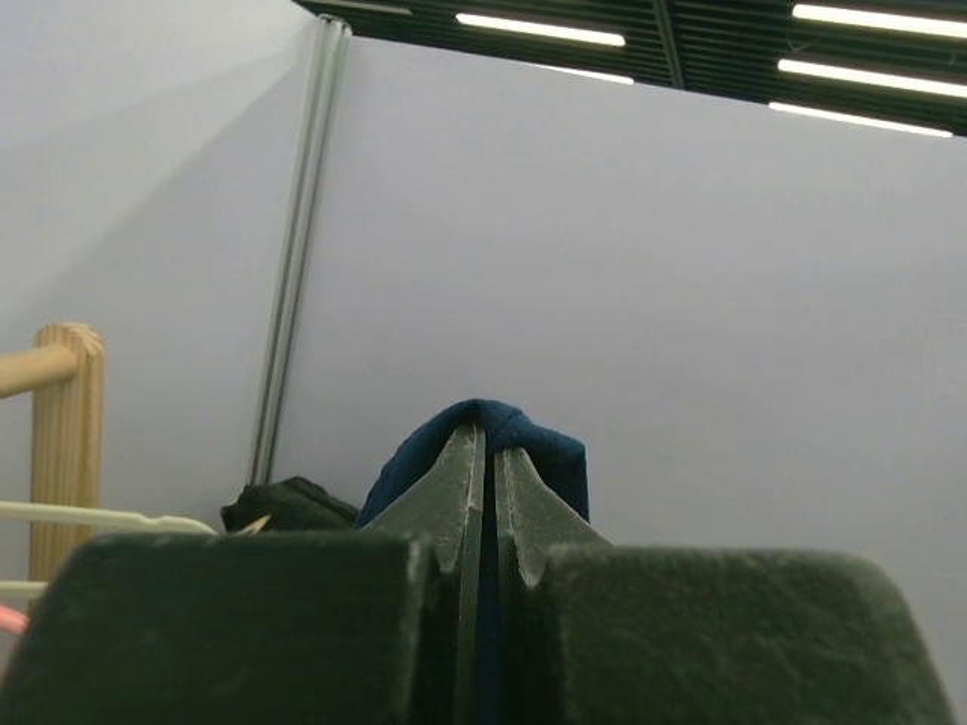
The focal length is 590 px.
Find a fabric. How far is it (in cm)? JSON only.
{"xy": [296, 505], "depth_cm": 77.9}
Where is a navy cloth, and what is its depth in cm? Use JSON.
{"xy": [555, 453], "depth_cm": 13.7}
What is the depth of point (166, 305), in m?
0.696
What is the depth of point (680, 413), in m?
0.726
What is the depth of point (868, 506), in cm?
67.4
